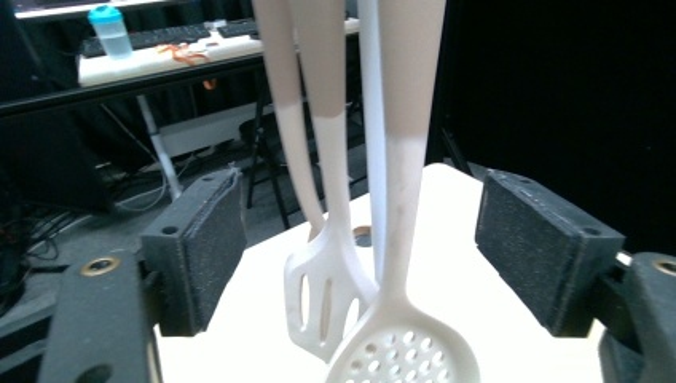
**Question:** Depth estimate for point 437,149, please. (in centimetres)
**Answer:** Its depth is about 158.2 cm.

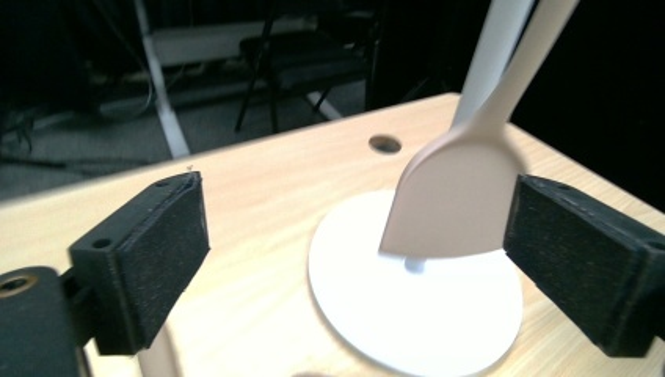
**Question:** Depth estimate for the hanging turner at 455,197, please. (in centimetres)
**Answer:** Its depth is about 22.0 cm.

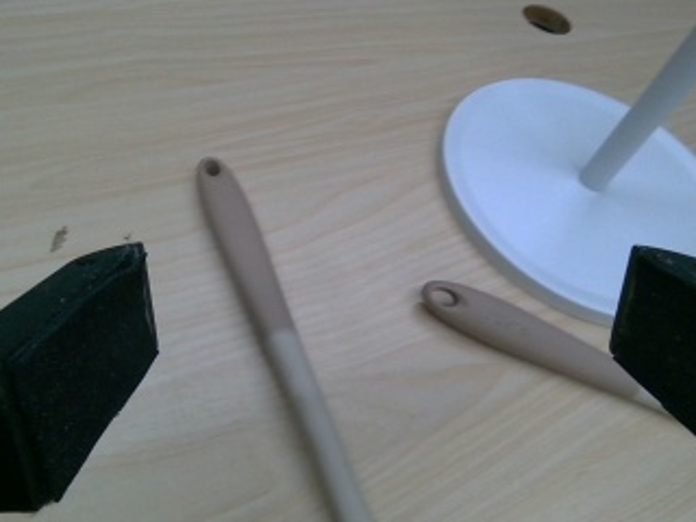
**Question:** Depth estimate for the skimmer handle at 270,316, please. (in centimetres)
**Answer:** Its depth is about 21.9 cm.

